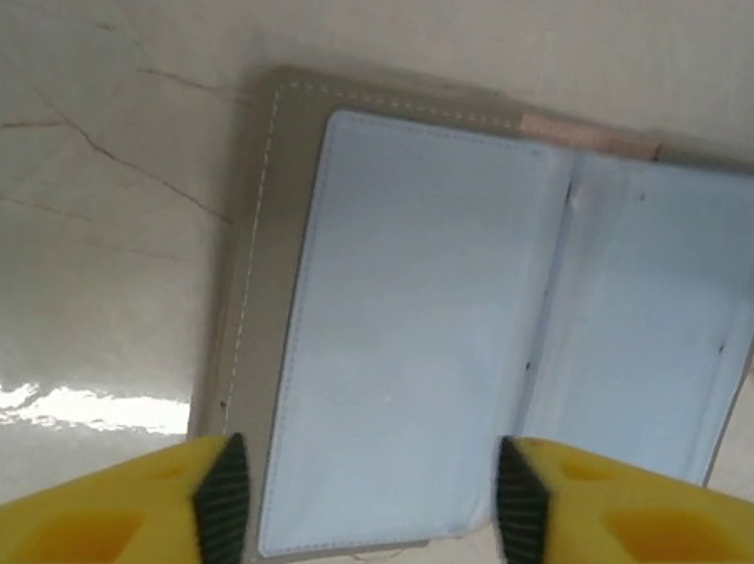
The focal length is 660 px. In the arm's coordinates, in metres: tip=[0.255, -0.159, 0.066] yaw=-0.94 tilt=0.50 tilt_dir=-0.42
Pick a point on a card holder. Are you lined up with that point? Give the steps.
Card holder: at (511, 322)
Spot straight below the gripper: (268, 349)
Error right in the picture ≈ 0.053 m
Error up in the picture ≈ 0.001 m
Picture right, in the arm's axes = (cos(yaw), sin(yaw)) = (cos(-0.94), sin(-0.94)) = (0.590, -0.808)
Picture up, in the arm's axes = (-sin(yaw), cos(yaw)) = (0.808, 0.590)
Move = error right · picture right + error up · picture up = 0.053 · (0.590, -0.808) + 0.001 · (0.808, 0.590) = (0.032, -0.042) m
Goal = tip + move = (0.255, -0.159) + (0.032, -0.042) = (0.287, -0.201) m
Length of the move = √(0.032² + (-0.042)²) = 0.053 m
Lined up (within 0.02 m)? 0.053 ≥ 0.02, so no
